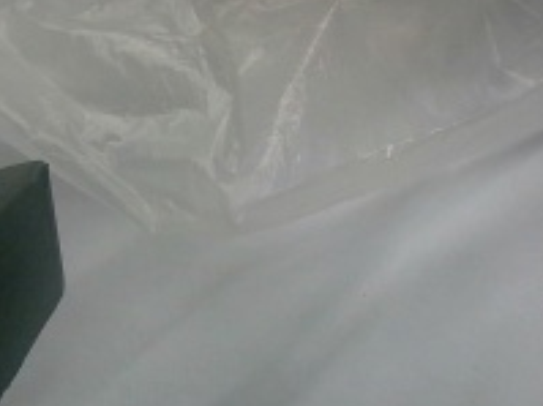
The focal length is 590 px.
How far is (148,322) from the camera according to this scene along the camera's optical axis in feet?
0.46

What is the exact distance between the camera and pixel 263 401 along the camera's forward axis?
0.13 meters

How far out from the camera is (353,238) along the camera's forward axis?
16.0 cm

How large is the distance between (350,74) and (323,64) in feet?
0.04

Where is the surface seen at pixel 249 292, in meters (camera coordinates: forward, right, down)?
(0.147, -0.005, 0.022)

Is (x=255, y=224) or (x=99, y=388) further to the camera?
(x=255, y=224)

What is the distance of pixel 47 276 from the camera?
0.09 metres

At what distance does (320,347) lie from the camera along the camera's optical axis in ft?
0.45

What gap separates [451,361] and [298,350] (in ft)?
0.12

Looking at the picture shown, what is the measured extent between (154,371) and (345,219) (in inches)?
2.61

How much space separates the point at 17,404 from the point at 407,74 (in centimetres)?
16.1

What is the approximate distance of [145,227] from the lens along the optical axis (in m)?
0.16

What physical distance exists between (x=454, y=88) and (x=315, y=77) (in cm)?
4.9

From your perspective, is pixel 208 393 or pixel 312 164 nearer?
pixel 208 393

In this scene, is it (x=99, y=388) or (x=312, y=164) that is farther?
(x=312, y=164)

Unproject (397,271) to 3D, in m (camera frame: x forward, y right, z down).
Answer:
(0.153, 0.032, 0.018)

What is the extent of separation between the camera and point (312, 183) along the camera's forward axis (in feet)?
0.57

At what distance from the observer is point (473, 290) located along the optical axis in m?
0.15

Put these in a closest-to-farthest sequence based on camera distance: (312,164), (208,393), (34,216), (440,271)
(34,216), (208,393), (440,271), (312,164)

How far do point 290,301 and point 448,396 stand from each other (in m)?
0.04

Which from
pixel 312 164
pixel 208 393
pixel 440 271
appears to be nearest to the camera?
pixel 208 393

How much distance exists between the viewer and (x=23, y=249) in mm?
87

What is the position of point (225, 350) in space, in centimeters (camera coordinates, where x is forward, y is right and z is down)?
(13.5, -1.1, 3.4)
